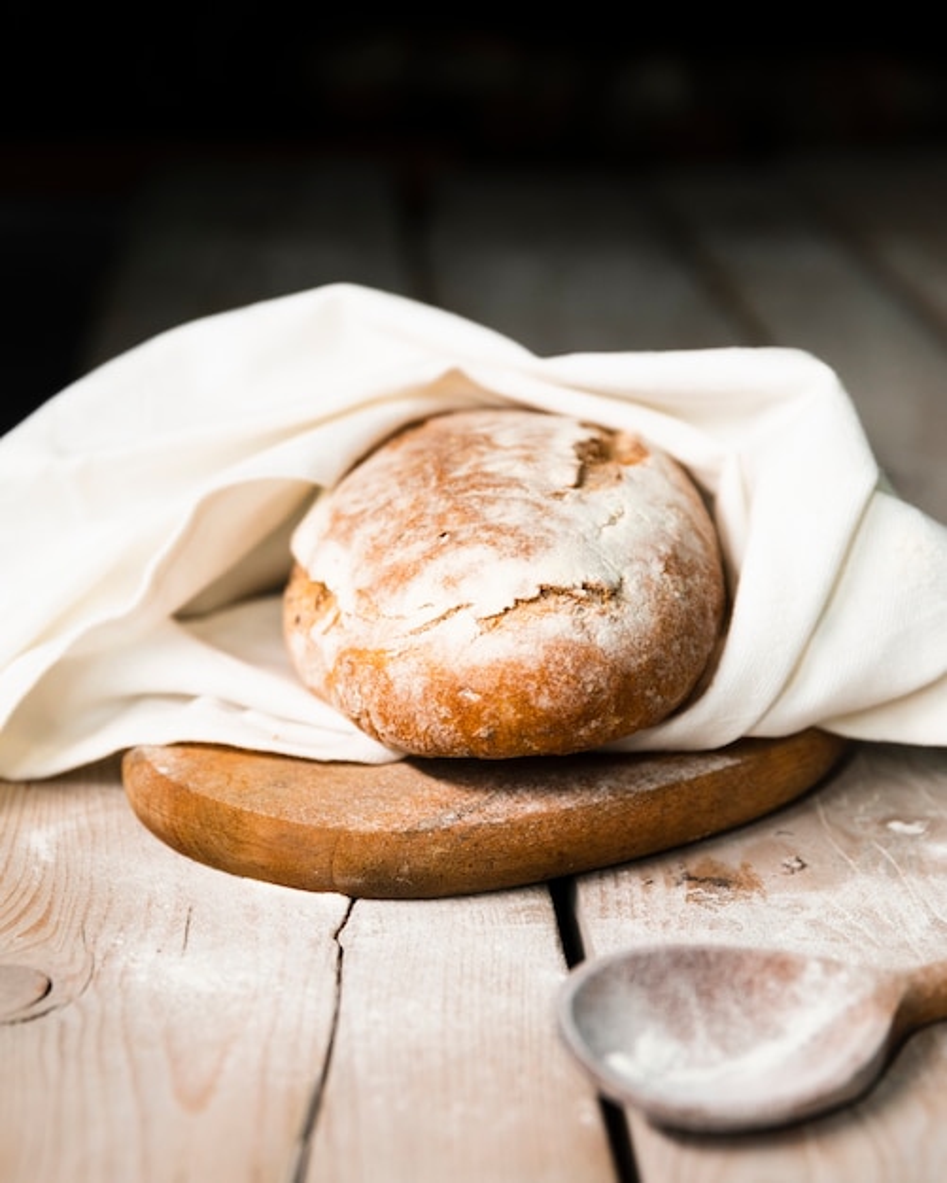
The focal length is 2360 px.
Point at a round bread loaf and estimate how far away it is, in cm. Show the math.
Position in the image: (507, 588)
Opposite edges: (284, 603), (723, 573)
Size in the image = √((723 − 284)² + (603 − 573)²) = 440 px
True size ≈ 18.0 cm
Distance from the camera = focal length × true size / size in the image = 2360 × 18.0 / 440 = 96.5 cm
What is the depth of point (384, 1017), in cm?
85.0
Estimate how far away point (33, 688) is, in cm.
104.6
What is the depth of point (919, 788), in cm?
103.7
